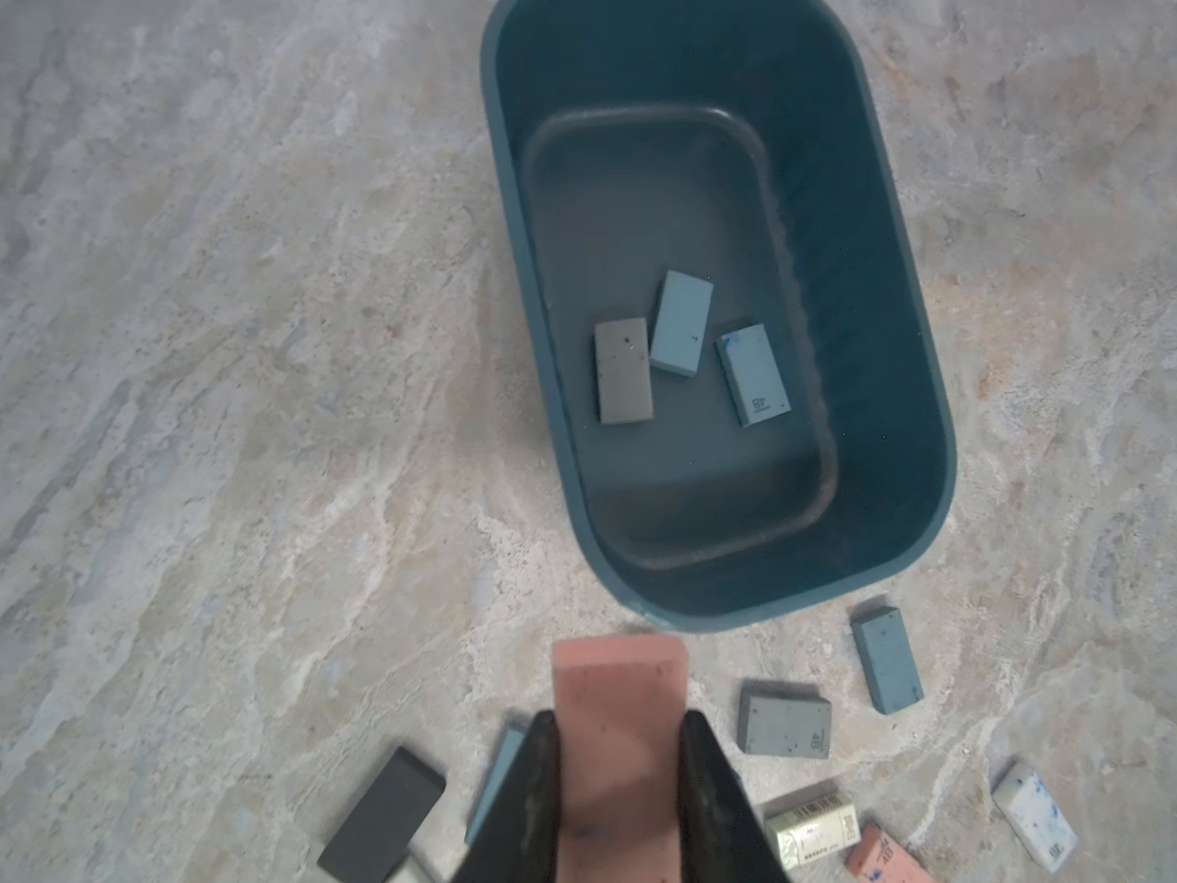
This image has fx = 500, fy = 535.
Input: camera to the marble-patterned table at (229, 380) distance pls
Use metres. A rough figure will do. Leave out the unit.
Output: 0.21
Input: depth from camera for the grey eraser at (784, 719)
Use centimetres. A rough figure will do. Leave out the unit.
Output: 23
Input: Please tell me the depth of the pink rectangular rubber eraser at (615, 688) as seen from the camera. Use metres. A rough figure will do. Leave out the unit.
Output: 0.09
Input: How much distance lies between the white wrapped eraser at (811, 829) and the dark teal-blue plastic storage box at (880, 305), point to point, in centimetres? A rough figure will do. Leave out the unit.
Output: 23
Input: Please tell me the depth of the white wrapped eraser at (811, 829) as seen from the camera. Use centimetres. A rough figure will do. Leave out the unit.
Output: 23
